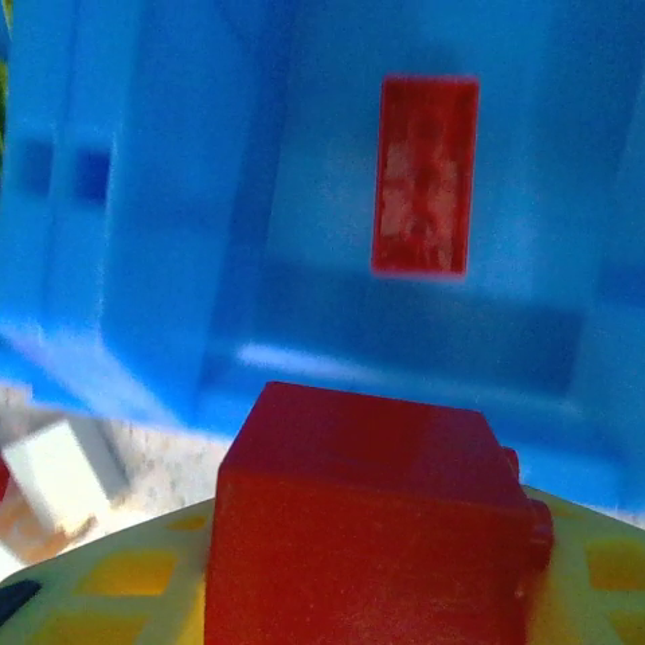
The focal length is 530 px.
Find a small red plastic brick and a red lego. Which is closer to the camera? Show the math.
Small red plastic brick: pixel (427, 135), depth ~ 17.4 cm
Red lego: pixel (376, 520), depth ~ 6.4 cm
Depths: 6.4 < 17.4
Answer: red lego
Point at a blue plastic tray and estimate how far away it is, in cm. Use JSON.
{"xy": [188, 200], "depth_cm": 13.0}
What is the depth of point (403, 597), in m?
0.065
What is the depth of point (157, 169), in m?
0.111
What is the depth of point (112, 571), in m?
0.069
